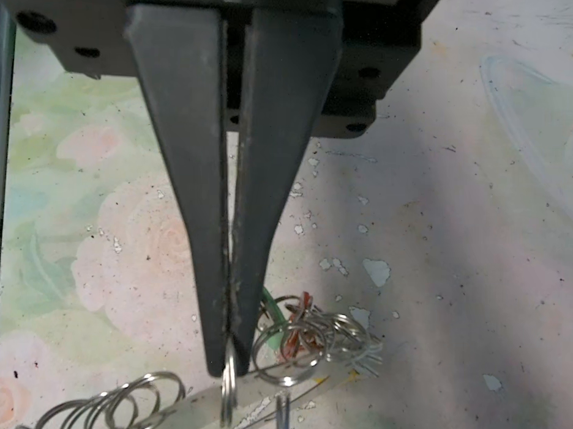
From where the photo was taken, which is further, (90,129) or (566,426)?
(90,129)

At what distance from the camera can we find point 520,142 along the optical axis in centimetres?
36.9

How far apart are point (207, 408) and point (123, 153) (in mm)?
181

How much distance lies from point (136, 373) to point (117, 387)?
0.01 metres

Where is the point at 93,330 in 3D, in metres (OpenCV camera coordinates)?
(-0.119, 0.068, 0.250)

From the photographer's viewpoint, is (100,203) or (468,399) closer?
(468,399)

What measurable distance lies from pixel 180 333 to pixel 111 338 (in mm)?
41

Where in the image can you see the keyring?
[227, 392]

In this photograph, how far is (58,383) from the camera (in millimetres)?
235

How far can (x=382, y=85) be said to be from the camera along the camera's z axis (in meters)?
0.13

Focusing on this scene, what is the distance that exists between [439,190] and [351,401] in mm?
170

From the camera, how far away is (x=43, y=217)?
0.28m

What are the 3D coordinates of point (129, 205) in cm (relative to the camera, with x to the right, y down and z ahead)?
(-11.1, -0.5, 29.0)

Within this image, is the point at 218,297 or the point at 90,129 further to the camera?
the point at 90,129

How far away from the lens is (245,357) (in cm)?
10.3

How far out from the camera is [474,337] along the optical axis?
0.930ft

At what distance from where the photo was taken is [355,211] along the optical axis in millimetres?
314

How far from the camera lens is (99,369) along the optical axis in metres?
0.24
